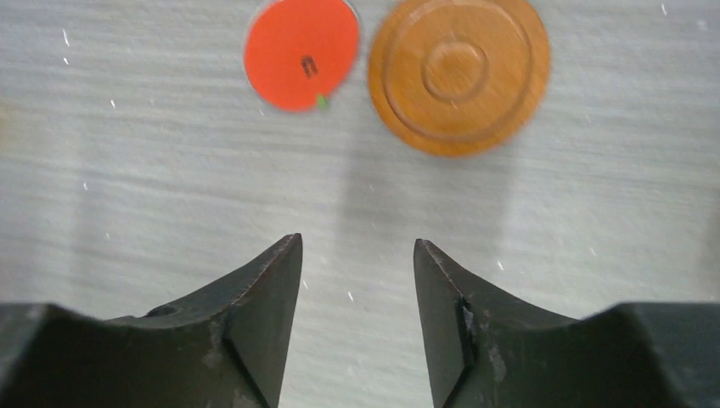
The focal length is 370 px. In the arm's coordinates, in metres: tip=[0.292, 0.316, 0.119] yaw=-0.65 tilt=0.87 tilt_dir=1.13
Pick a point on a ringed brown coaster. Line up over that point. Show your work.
Ringed brown coaster: pixel (458, 68)
Spot straight below the gripper: (393, 224)
Gap right in the image ≈ 0.041 m
Gap up in the image ≈ 0.099 m
Image right, in the arm's axes = (cos(yaw), sin(yaw)) = (cos(-0.65), sin(-0.65)) = (0.796, -0.605)
Image up, in the arm's axes = (-sin(yaw), cos(yaw)) = (0.605, 0.796)
Move = gap right × image right + gap up × image up = 0.041 × (0.796, -0.605) + 0.099 × (0.605, 0.796) = (0.093, 0.054) m
Goal = tip + move = (0.292, 0.316) + (0.093, 0.054) = (0.385, 0.370) m
Length of the move = √(0.093² + 0.054²) = 0.108 m
Lined up before moving (within 0.02 m)? 0.108 ≥ 0.02, so no
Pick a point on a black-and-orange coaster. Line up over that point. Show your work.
Black-and-orange coaster: pixel (303, 37)
Spot straight below the gripper: (393, 224)
Gap right in the image ≈ -0.063 m
Gap up in the image ≈ 0.128 m
Image right, in the arm's axes = (cos(yaw), sin(yaw)) = (cos(-0.65), sin(-0.65)) = (0.796, -0.605)
Image up, in the arm's axes = (-sin(yaw), cos(yaw)) = (0.605, 0.796)
Move = gap right × image right + gap up × image up = -0.063 × (0.796, -0.605) + 0.128 × (0.605, 0.796) = (0.027, 0.140) m
Goal = tip + move = (0.292, 0.316) + (0.027, 0.140) = (0.319, 0.456) m
Length of the move = √(0.027² + 0.140²) = 0.143 m
Lined up before moving (within 0.02 m)? 0.143 ≥ 0.02, so no
